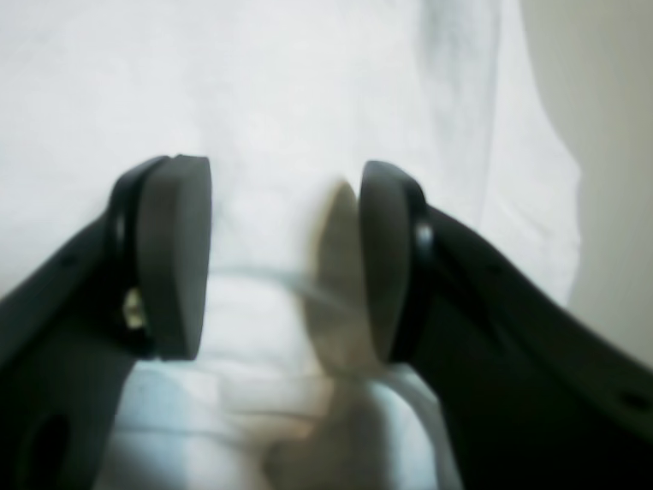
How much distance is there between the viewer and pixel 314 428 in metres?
0.12

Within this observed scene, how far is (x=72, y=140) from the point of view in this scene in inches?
4.71

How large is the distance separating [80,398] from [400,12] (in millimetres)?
131

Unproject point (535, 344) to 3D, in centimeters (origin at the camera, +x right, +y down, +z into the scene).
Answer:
(2.7, 1.3, 6.6)

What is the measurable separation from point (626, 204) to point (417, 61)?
0.09 metres

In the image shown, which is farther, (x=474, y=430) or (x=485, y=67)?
(x=485, y=67)

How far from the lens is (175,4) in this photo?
122 millimetres

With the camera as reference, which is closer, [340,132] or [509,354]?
[509,354]

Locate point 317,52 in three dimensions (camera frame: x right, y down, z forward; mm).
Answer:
(-3, -55, 132)

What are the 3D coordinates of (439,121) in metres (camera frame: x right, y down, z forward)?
(0.033, -0.037, 0.144)

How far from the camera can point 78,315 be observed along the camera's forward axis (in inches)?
2.81

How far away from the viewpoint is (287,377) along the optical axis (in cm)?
11.8

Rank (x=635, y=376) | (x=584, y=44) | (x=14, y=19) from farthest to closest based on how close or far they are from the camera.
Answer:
(x=584, y=44) → (x=14, y=19) → (x=635, y=376)

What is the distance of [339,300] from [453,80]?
0.08 metres

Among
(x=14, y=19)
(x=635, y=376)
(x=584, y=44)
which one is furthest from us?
(x=584, y=44)

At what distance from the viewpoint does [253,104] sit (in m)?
0.13

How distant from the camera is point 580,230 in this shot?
0.17 metres

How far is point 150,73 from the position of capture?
0.12 meters

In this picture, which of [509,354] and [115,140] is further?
[115,140]

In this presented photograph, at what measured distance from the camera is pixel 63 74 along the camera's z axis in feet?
0.39

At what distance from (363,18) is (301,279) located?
78mm

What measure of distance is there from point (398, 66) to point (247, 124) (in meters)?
0.05

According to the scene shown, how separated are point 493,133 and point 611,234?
58 millimetres
